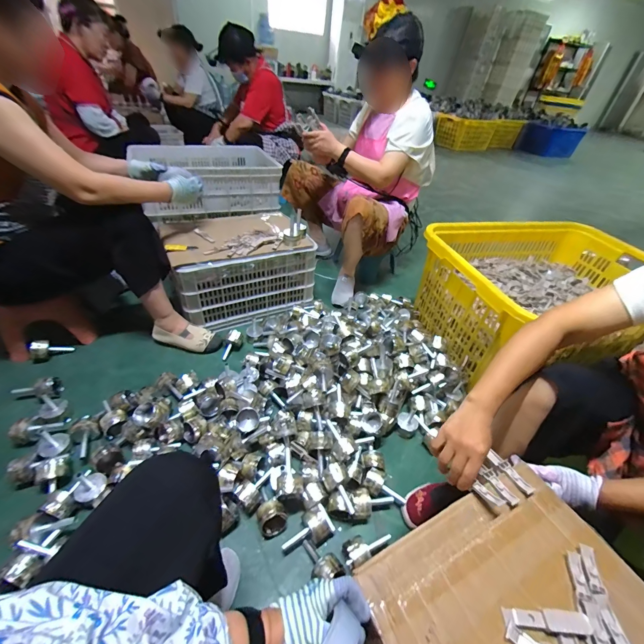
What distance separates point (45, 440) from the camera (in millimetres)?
770

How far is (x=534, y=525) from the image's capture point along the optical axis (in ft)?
1.576

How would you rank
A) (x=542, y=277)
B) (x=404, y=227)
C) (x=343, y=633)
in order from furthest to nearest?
1. (x=404, y=227)
2. (x=542, y=277)
3. (x=343, y=633)

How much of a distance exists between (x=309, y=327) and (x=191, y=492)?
711mm

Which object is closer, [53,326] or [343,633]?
[343,633]

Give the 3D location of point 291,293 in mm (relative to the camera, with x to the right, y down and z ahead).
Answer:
(-126, -115, 1255)

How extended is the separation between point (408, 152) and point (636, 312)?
3.037ft

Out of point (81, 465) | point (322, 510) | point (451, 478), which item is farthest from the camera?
point (81, 465)

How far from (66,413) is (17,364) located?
0.322m

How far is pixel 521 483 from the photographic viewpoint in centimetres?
52.3

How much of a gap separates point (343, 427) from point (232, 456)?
30.2 cm

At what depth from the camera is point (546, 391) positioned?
56.4 centimetres

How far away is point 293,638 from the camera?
36.1 centimetres

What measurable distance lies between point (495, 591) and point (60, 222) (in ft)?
4.044

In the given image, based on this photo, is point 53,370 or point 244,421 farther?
point 53,370

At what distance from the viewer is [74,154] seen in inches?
40.16

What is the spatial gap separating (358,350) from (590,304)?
0.547 meters

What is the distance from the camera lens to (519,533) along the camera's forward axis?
1.544 feet

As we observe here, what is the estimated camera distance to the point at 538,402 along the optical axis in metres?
0.574

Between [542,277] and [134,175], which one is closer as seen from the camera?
[134,175]

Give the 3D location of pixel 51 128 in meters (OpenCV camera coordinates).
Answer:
(-0.847, -0.605, 0.956)

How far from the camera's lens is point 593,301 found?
535 mm

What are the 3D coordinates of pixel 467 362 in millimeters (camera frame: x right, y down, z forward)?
(483, 134, 1017)
